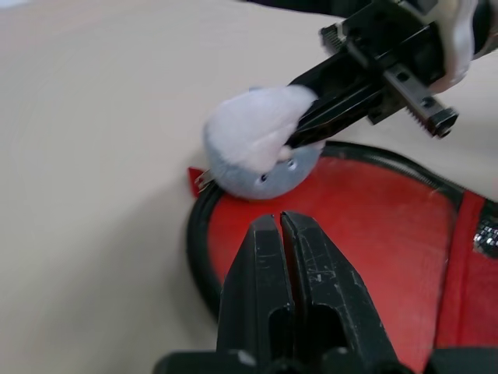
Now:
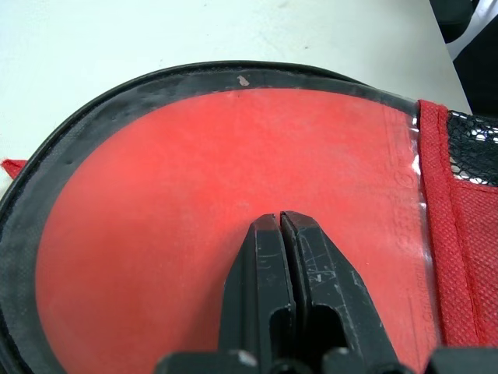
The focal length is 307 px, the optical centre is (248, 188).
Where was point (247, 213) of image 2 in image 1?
hidden
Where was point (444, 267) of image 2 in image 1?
[448, 309]
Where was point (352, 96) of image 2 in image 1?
[412, 185]
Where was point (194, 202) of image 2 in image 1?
hidden
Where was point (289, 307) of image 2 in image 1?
on the gripper
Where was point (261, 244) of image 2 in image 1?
on the gripper
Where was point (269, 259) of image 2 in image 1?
on the gripper
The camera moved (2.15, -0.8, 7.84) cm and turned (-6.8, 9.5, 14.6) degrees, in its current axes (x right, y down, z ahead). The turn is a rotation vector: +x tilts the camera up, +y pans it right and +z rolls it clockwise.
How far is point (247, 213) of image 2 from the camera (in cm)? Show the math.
Match in image 1: hidden, so can't triangulate
Estimated depth ≈ 11.0 cm
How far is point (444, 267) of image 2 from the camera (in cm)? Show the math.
Match in image 1: (448, 309)
Lens distortion: small
With the camera's turn undone = (448, 309) rotated by (6.8, -9.5, -14.6) degrees = (394, 219)
Shift in x = 394 - 444 = -50 px
Pixels from centre = 394 - 248 = 146 px
Depth = (focal length × move right - pixels from centre × move ahead) / shift = (307 × 2.15 - 146 × 7.84) / (-50) = (660.05 - 1144.64) / (-50) = -484.59 / (-50) = 9.7 cm
